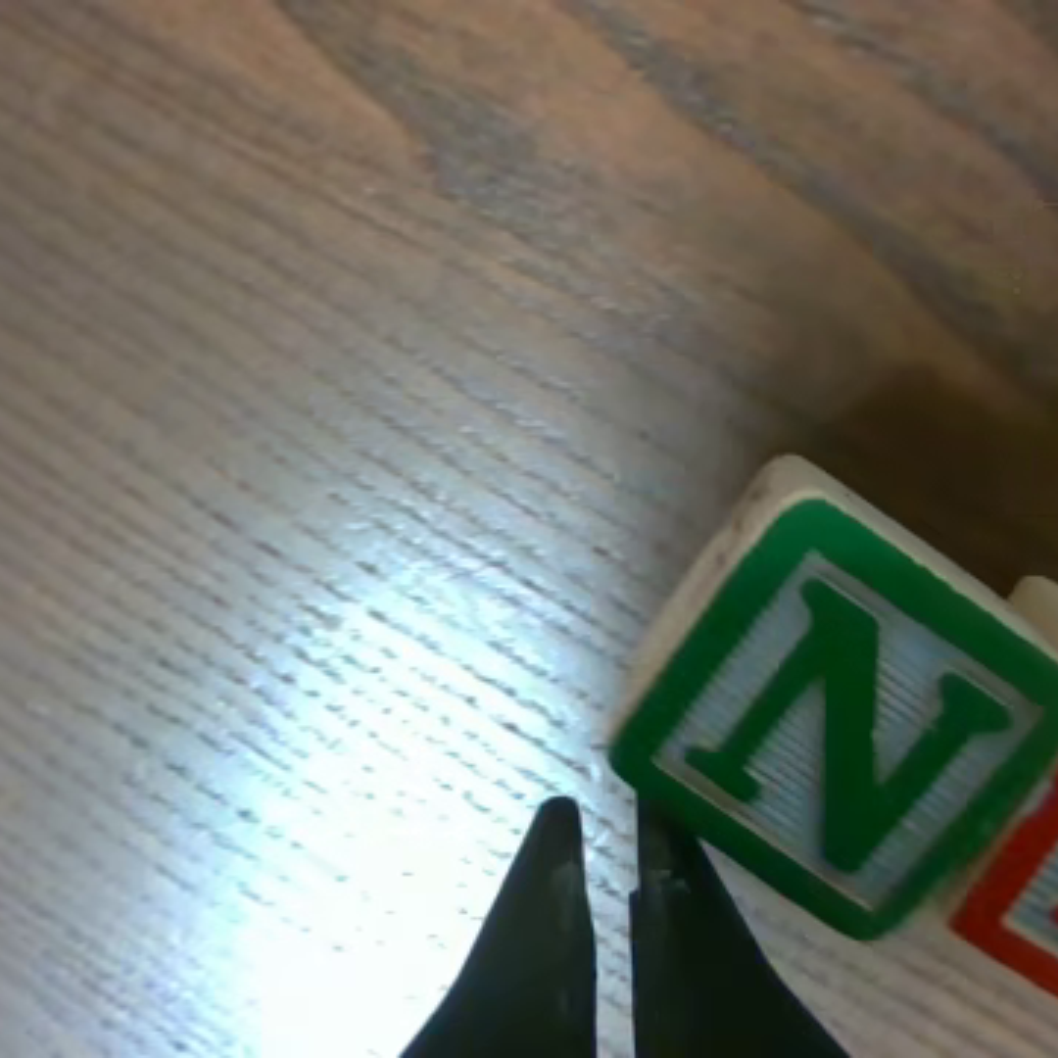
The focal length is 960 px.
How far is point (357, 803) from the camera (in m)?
0.12
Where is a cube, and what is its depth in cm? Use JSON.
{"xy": [856, 715], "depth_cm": 7.7}
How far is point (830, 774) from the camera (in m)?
0.08
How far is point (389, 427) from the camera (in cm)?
11.1
